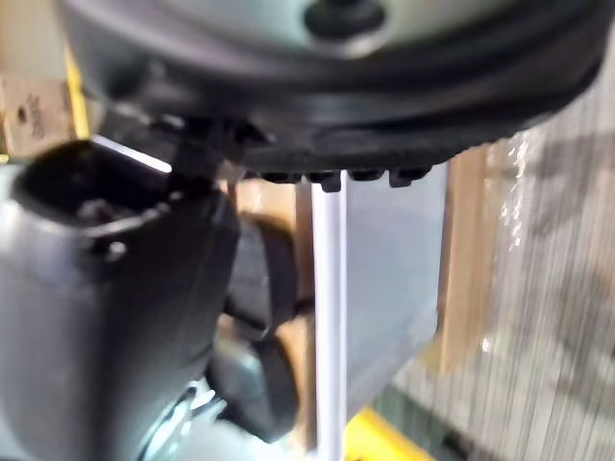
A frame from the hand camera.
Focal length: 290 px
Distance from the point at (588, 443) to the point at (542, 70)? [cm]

86.9 cm.

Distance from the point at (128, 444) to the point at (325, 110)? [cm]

8.1 cm.

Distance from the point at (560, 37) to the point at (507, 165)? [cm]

68.2 cm.

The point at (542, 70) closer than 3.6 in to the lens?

Yes.

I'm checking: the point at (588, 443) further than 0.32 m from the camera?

Yes.

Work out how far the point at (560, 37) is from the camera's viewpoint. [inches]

1.7 in.

